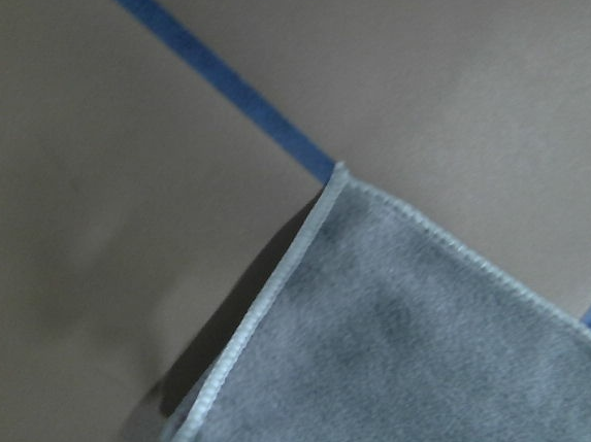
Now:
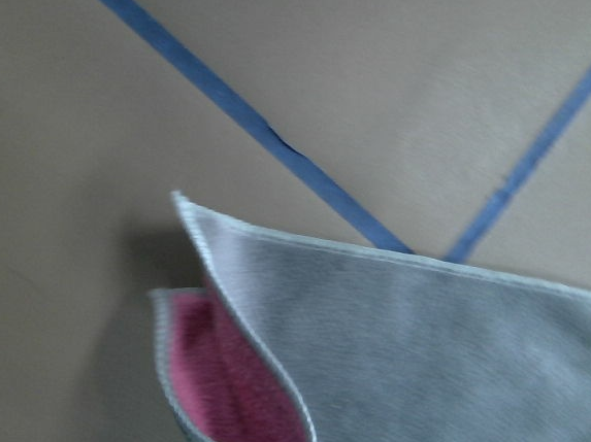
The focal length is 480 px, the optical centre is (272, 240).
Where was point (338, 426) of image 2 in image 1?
out of view
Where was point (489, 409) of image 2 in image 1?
out of view
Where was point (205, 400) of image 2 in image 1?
out of view
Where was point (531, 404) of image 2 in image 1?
out of view
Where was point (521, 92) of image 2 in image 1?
out of view
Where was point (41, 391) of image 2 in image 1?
out of view
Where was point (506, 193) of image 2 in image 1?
out of view
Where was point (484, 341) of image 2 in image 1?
out of view
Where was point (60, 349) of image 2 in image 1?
out of view
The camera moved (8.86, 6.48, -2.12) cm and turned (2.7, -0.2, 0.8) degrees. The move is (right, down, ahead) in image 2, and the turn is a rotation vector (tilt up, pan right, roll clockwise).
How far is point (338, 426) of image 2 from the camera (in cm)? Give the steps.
In image 1: out of view, so can't triangulate
Depth by eye ≈ 22.5 cm
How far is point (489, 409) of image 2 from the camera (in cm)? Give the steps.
In image 1: out of view, so can't triangulate
Depth by eye ≈ 23.9 cm
